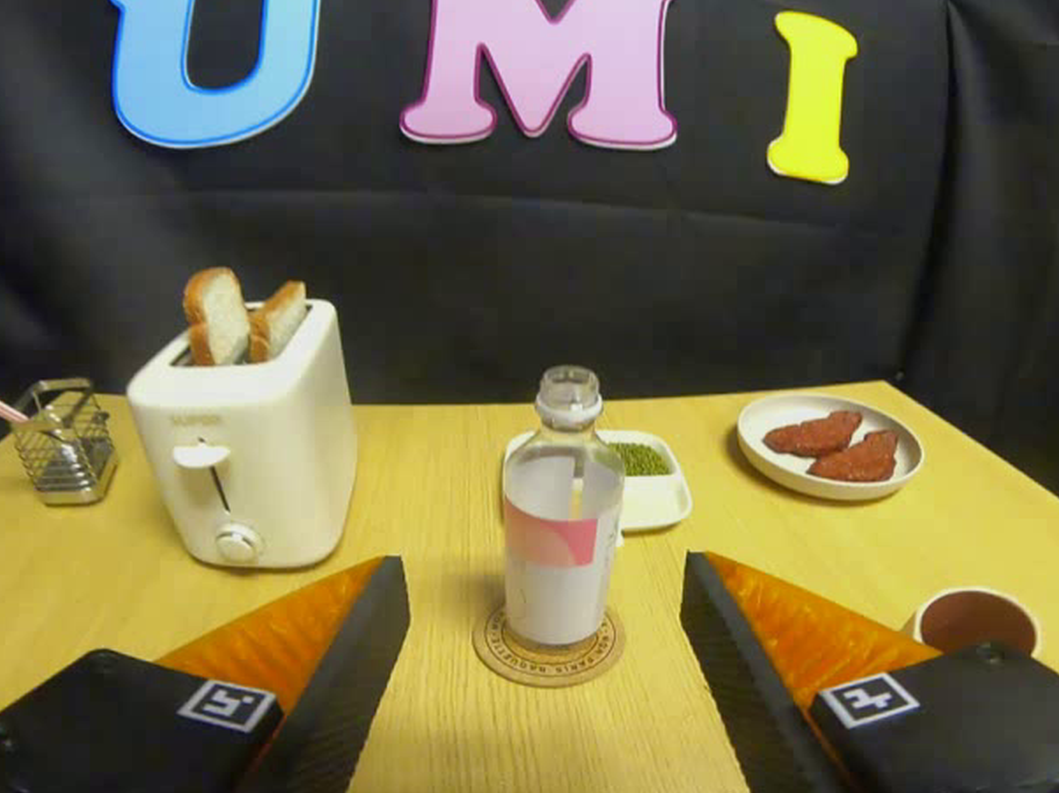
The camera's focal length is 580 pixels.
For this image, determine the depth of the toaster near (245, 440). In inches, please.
Depth: 11.7 in.
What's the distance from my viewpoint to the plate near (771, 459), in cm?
It's about 47.4 cm away.
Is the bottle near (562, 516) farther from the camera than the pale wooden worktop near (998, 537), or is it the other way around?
The pale wooden worktop, I'd say.
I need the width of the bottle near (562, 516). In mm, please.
I'd estimate 53 mm.
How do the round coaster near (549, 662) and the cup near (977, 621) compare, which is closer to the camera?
The cup sits closer.
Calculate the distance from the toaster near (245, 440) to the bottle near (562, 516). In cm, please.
It comes to 19.3 cm.
